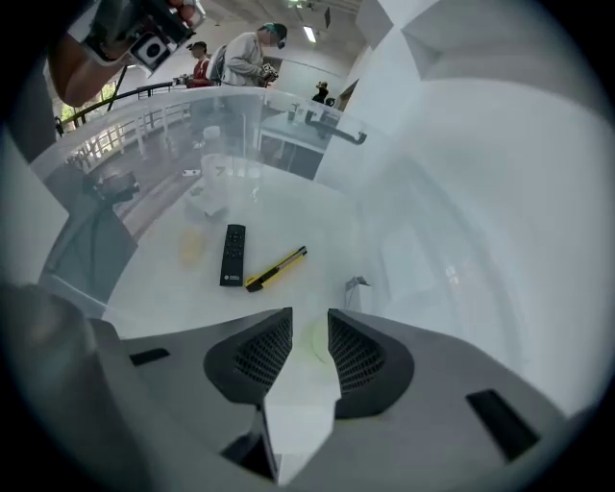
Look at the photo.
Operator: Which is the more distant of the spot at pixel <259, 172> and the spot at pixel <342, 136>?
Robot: The spot at pixel <259, 172>
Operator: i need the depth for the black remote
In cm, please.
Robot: 28.1 centimeters
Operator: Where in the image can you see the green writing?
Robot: No green writing in view
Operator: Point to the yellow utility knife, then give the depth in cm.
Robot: <276, 269>, 30.5 centimeters
